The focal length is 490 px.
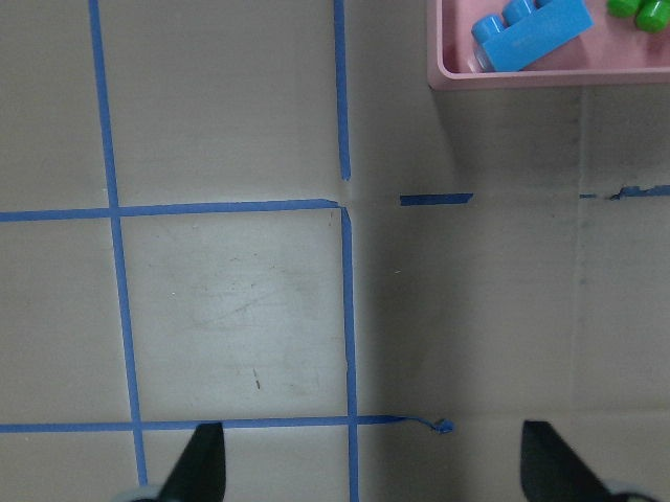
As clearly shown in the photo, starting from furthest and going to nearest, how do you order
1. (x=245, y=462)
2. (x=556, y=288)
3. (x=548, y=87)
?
(x=245, y=462) > (x=556, y=288) > (x=548, y=87)

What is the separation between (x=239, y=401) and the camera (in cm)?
53.3

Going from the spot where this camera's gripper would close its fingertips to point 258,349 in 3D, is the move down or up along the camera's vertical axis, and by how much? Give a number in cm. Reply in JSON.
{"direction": "down", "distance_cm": 4.7}

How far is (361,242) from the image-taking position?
50.3 cm

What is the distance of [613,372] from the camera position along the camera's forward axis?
0.52 meters

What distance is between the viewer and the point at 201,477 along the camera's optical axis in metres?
0.12

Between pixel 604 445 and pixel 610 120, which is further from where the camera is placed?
pixel 604 445

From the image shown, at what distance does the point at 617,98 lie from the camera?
0.48 metres

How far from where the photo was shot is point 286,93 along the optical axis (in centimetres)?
48.1

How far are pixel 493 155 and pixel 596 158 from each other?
0.10 metres

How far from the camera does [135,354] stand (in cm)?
52.6

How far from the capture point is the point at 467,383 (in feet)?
1.72

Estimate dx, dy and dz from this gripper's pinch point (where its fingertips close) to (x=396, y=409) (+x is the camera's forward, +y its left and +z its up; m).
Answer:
(0.371, -0.052, -0.114)

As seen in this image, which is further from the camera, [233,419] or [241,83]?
[233,419]

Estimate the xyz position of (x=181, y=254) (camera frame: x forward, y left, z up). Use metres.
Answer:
(0.509, 0.163, -0.002)

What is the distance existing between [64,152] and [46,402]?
0.28 meters

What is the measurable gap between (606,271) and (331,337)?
0.968ft

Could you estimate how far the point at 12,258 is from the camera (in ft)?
1.68

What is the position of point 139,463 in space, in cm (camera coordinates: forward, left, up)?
(54.7, 22.3, -23.8)

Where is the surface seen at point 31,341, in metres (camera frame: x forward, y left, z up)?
(0.526, 0.332, -0.096)

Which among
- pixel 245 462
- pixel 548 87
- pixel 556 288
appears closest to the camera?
pixel 548 87

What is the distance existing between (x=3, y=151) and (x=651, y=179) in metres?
0.66

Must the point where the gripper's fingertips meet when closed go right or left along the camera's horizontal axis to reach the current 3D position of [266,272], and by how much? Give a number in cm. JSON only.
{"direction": "left", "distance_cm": 8.7}

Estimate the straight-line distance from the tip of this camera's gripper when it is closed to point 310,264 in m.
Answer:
0.35

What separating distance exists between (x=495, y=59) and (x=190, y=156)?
308 mm

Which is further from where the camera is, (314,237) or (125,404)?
(125,404)

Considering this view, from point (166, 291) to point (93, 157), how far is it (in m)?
0.15
